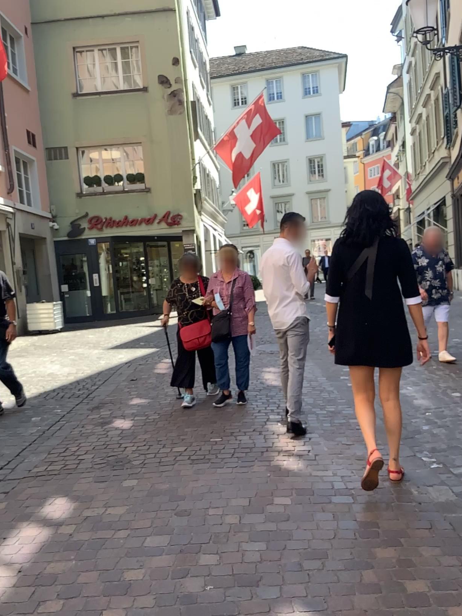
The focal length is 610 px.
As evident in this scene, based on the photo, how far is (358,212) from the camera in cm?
347

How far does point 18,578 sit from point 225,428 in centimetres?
246

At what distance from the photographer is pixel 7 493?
382 cm

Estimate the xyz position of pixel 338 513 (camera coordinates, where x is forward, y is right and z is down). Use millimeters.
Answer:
(3177, 569, 1079)

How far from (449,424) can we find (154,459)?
7.29 feet

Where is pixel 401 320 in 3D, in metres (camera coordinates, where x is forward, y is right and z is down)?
(3.50, 0.98, 0.07)

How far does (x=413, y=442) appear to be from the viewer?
434 centimetres

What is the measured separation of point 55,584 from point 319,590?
44.8 inches

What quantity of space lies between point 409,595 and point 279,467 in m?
1.60

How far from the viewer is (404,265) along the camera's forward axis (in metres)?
3.52

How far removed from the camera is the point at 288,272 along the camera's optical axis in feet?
16.0

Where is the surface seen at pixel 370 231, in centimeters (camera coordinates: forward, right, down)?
(345, 79, -43)

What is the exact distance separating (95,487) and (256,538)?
130cm

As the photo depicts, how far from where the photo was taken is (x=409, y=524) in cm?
300

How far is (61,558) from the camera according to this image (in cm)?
284

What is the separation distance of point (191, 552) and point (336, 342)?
1.51m

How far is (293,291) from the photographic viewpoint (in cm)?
486

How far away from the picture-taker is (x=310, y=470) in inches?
151
